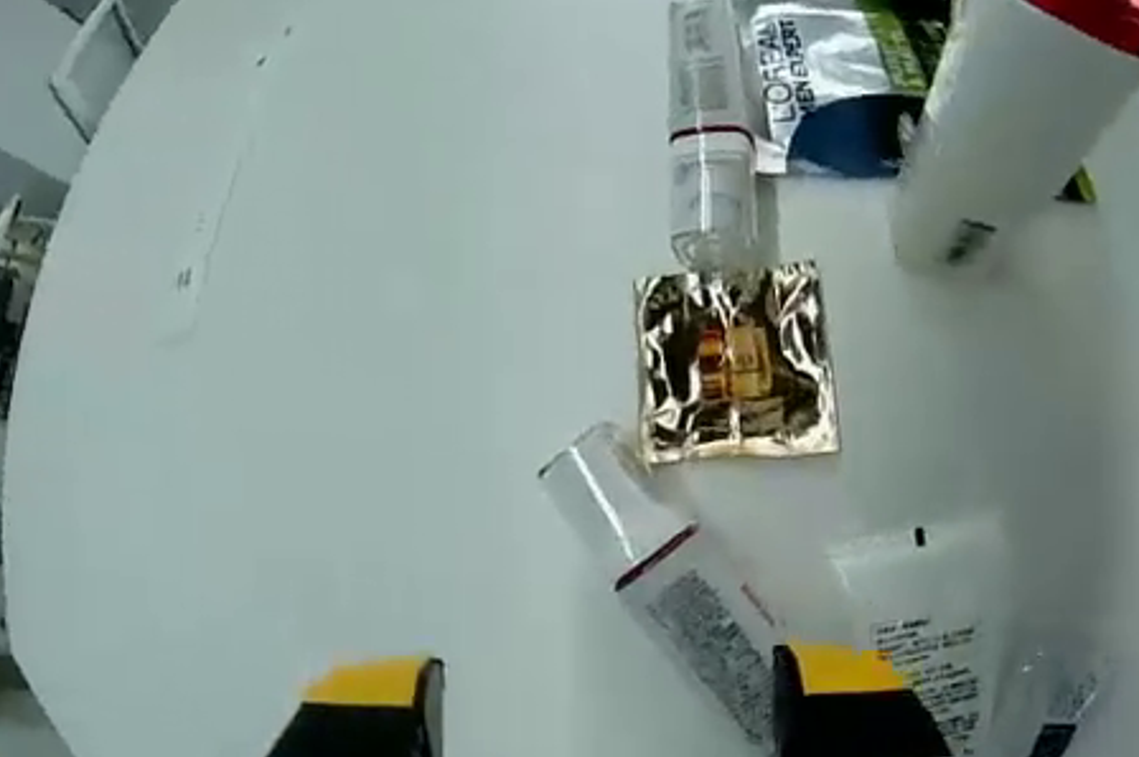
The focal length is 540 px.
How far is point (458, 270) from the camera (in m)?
0.208
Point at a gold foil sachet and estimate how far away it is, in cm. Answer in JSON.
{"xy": [733, 341], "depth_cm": 17.1}
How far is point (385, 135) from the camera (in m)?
0.239
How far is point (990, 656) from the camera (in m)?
0.127
